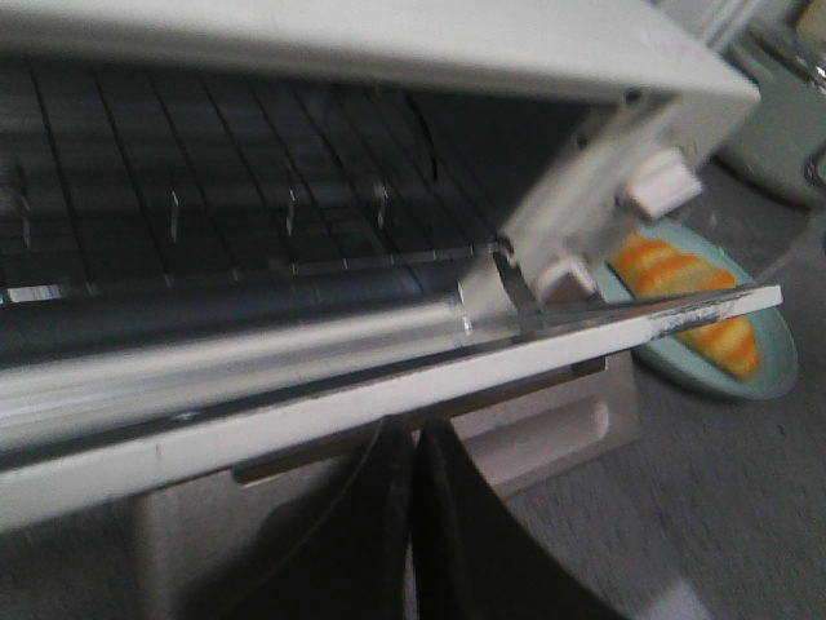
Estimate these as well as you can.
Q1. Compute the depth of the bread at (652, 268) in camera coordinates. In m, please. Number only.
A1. 0.513

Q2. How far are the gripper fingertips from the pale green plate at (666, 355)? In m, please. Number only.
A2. 0.370

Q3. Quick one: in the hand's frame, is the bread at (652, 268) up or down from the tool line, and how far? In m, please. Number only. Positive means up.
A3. -0.095

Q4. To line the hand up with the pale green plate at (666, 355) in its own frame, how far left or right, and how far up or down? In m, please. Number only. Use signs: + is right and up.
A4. +0.179, -0.129

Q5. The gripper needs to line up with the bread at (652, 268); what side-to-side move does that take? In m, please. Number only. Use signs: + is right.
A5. +0.197

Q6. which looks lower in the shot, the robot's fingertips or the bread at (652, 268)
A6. the robot's fingertips

